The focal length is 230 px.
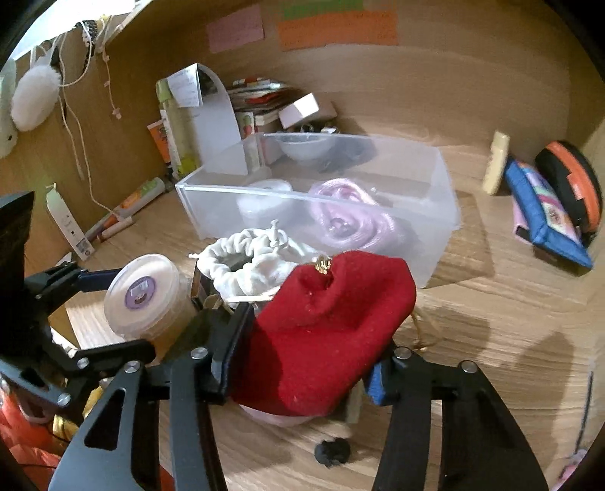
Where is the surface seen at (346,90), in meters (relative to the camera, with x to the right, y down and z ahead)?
(0.081, -0.274, 0.323)

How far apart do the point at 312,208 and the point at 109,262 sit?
1.028 ft

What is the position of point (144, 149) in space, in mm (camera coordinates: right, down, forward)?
(-331, -218, 383)

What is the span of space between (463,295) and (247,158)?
30.8 cm

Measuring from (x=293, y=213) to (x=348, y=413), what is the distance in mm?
144

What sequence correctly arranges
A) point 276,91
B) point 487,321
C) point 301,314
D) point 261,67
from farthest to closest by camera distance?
1. point 261,67
2. point 276,91
3. point 487,321
4. point 301,314

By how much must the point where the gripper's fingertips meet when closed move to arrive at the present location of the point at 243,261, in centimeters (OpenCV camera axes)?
(-3.7, -3.0, 1.8)

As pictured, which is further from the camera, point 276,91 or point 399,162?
point 276,91

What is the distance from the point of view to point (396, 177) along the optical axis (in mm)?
272

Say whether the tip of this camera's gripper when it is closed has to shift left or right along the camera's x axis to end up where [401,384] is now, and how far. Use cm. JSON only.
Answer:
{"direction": "right", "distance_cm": 3.3}

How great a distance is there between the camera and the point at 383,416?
0.114 meters

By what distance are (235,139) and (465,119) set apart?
38.0 centimetres

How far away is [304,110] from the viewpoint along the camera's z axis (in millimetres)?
315

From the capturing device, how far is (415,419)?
4.6 cm

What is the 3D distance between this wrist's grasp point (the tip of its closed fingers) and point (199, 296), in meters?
0.075

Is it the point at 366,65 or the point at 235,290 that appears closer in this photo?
the point at 235,290

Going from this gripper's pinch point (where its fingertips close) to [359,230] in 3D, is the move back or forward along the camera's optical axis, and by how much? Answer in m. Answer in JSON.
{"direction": "forward", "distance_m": 0.037}

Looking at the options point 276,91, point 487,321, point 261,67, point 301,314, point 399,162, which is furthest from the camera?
point 261,67

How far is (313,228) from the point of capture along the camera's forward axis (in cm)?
18.5

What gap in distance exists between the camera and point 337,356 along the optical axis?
0.078 m

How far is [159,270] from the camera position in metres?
0.144

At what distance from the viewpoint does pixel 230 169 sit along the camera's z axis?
0.277 metres

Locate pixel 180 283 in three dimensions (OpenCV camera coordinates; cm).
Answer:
(-7.8, 2.1, 13.9)

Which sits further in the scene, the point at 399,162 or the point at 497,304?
the point at 399,162

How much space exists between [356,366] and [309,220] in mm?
124

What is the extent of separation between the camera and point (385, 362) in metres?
0.076

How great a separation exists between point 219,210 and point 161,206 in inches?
8.71
